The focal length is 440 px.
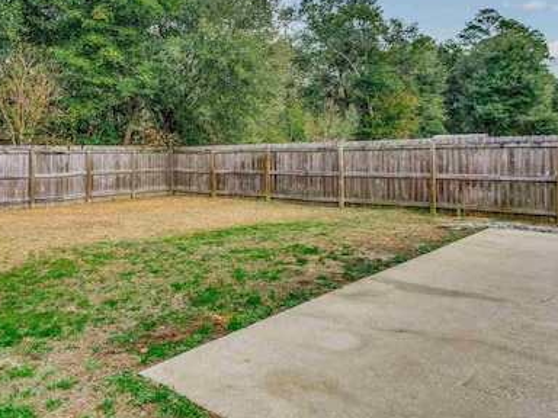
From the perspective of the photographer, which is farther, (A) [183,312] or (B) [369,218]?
(B) [369,218]

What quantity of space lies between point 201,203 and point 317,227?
4650 millimetres

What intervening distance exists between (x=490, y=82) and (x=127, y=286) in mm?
27512

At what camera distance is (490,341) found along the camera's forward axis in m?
2.75

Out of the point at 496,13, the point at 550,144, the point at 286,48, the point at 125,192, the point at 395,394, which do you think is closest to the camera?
the point at 395,394

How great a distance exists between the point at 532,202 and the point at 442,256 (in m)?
4.07

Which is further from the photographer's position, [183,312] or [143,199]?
[143,199]

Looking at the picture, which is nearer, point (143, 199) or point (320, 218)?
point (320, 218)

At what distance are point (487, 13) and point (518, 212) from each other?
27.0 metres

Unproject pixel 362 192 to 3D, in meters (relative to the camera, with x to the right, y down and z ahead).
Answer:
(1.88, -0.40, 10.21)

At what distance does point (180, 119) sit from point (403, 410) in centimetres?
1454

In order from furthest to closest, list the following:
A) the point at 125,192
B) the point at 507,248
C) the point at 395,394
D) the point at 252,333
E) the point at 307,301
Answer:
the point at 125,192
the point at 507,248
the point at 307,301
the point at 252,333
the point at 395,394

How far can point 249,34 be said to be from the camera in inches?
597

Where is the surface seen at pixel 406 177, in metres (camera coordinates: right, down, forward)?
(2.67, -0.68, 9.53)

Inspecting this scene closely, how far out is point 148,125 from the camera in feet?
51.6

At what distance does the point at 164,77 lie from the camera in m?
14.0

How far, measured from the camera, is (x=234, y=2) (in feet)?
59.7

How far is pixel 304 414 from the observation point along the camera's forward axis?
197 cm

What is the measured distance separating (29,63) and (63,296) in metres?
11.1

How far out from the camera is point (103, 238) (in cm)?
638

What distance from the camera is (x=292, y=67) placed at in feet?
86.0

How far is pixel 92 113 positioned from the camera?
537 inches

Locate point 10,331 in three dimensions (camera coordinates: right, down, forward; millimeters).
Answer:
(-1806, 820, 2969)
